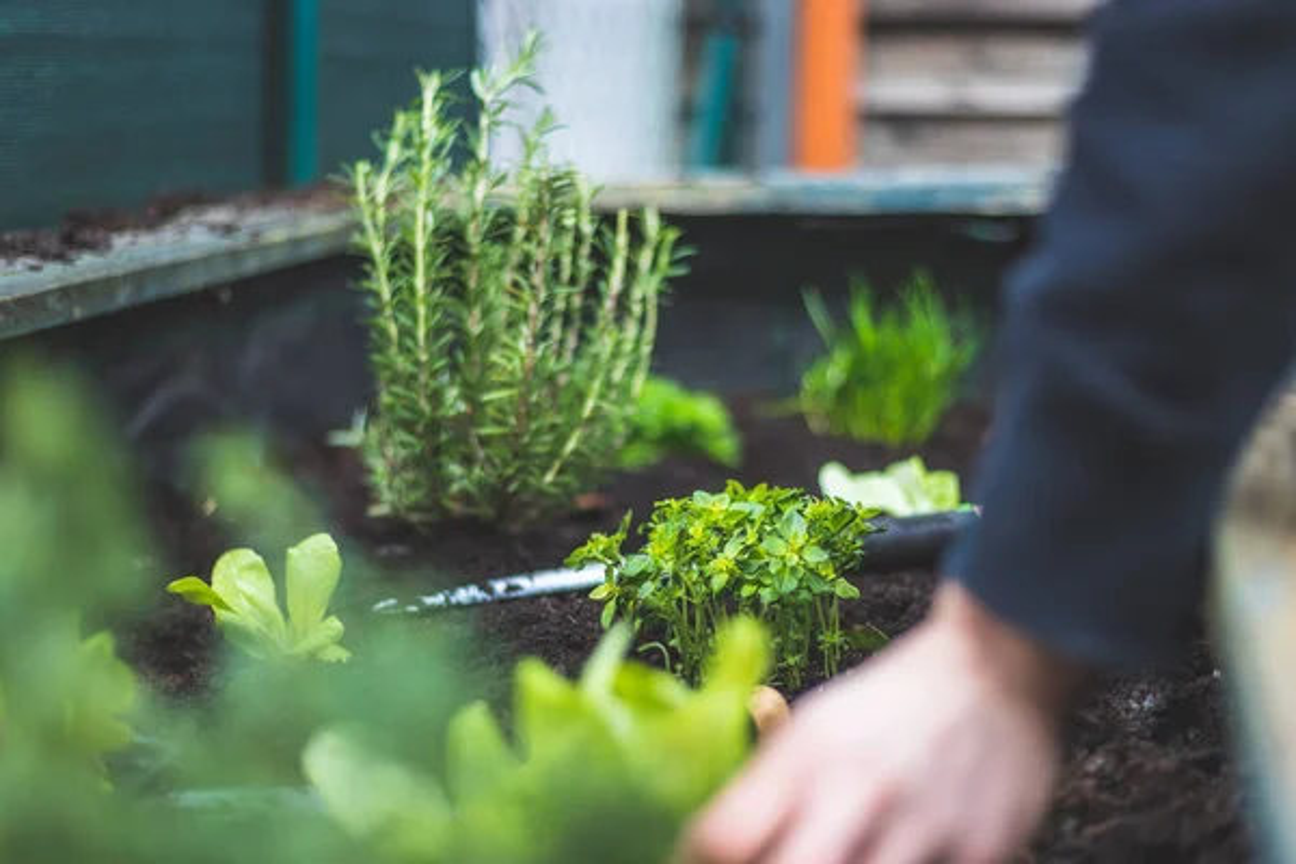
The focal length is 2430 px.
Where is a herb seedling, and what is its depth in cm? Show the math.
Position in the image: (737, 573)
Edges: (569, 564), (858, 562)
Size in the image = sqrt((858 - 569)**2 + (564 - 562)**2) = 289 px
True size ~ 14.3 cm
Depth = focal length * true size / size in the image = 2430 * 14.3 / 289 = 120.2 cm
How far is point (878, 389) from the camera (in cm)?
227.5
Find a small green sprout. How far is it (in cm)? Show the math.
Position in the image: (260, 601)
Edges: (167, 586), (340, 621)
Size in the image = sqrt((340 - 167)**2 + (621 - 586)**2) = 177 px
True size ~ 8.4 cm
Depth = focal length * true size / size in the image = 2430 * 8.4 / 177 = 115.3 cm
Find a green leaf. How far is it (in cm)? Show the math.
Position in the image: (312, 584)
Edges: (301, 642), (320, 534)
Size in the image = sqrt((320 - 301)**2 + (642 - 534)**2) = 110 px
True size ~ 5.2 cm
Depth = focal length * true size / size in the image = 2430 * 5.2 / 110 = 114.9 cm
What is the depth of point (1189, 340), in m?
0.79
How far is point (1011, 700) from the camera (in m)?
0.81
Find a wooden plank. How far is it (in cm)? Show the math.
Position in the image: (847, 193)
Edges: (597, 201), (1050, 184)
Size in the image = sqrt((1050 - 597)**2 + (201 - 184)**2) = 453 px
True size ~ 47.7 cm
Depth = focal length * true size / size in the image = 2430 * 47.7 / 453 = 255.9 cm
